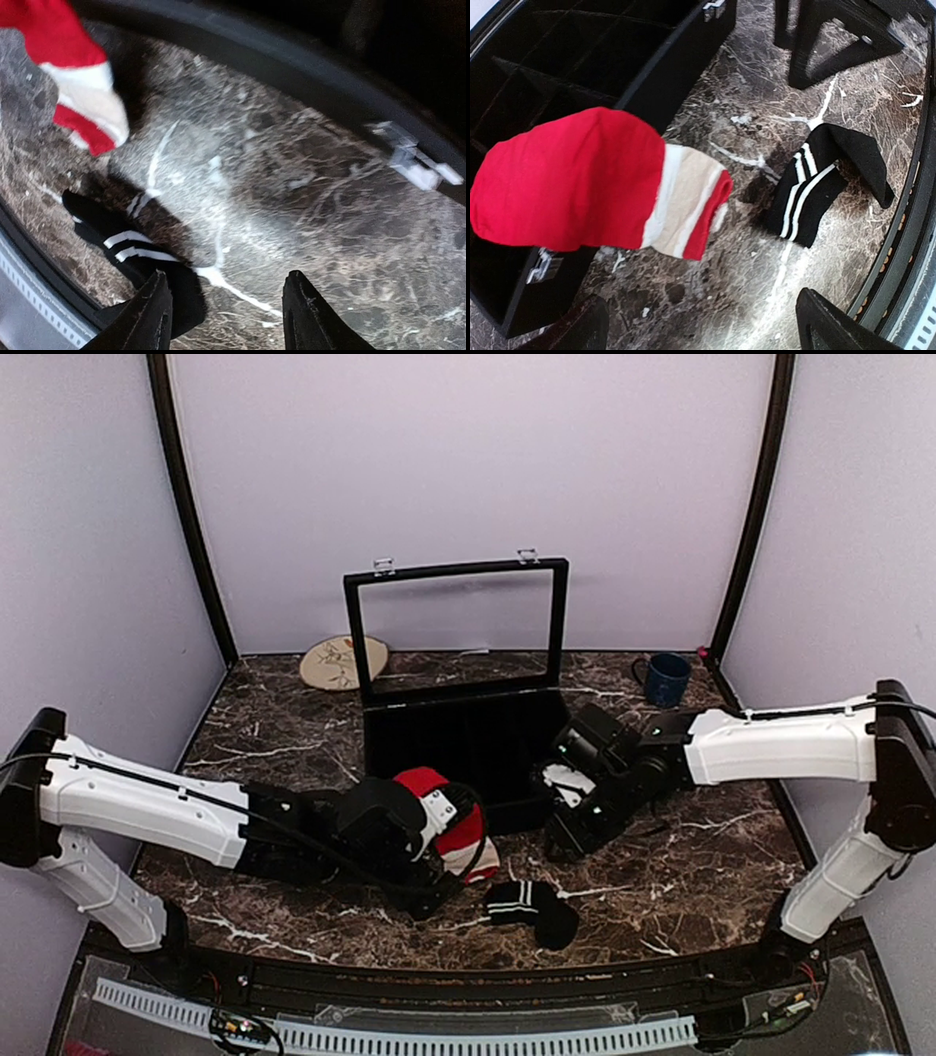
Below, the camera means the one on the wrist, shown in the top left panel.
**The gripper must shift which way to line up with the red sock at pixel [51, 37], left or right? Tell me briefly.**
Left, as far as I can tell.

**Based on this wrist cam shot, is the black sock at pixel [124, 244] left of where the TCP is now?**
Yep

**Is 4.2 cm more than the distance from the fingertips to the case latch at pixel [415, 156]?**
Nope

